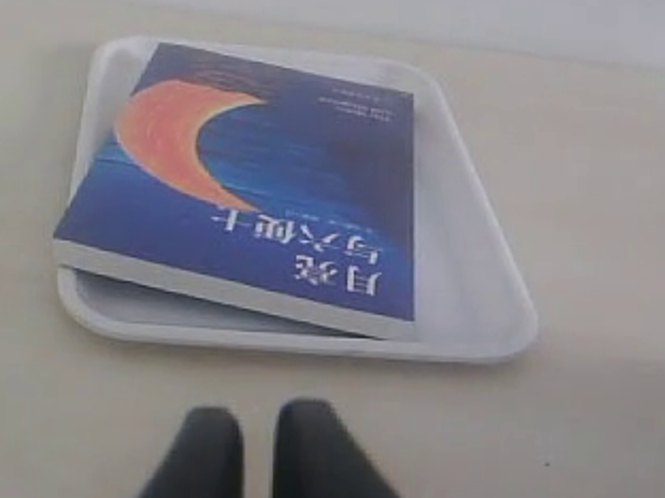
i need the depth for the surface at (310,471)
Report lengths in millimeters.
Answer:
97 mm
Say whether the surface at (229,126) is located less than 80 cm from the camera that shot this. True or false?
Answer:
true
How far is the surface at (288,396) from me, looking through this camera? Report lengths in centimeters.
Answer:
38.9 cm
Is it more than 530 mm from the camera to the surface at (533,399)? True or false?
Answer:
false
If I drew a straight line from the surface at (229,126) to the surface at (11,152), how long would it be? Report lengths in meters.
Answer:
0.106 m
